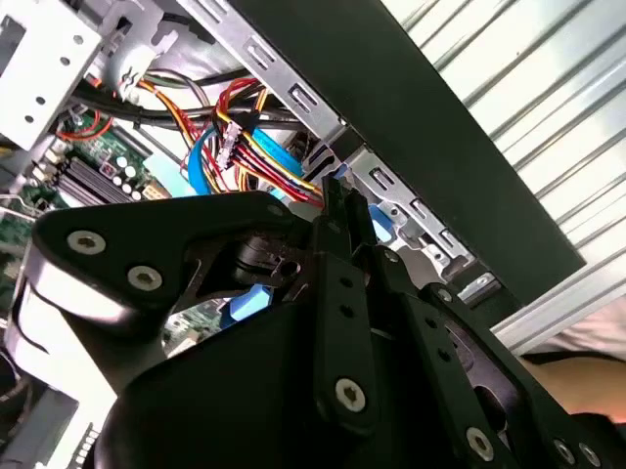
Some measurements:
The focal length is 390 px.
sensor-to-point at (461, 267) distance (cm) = 19
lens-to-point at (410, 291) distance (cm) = 11
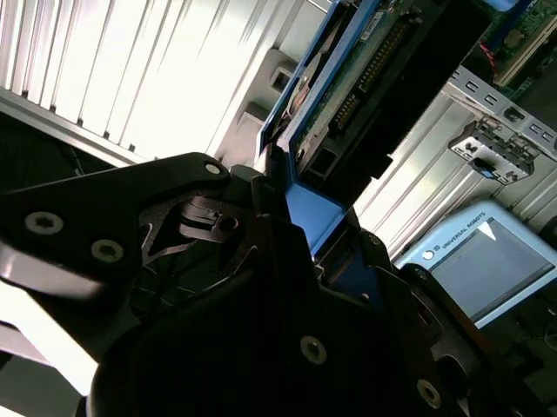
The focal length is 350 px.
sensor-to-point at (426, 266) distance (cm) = 56
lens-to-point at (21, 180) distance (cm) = 146
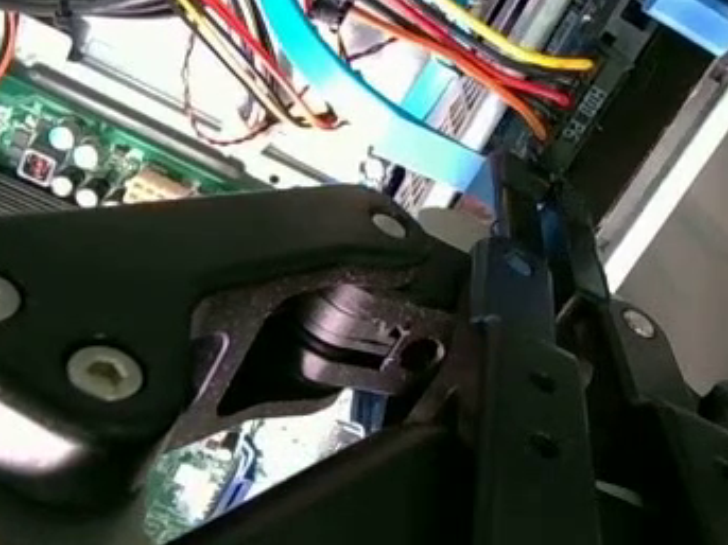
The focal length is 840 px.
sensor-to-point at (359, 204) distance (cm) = 12
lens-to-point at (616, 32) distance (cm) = 15
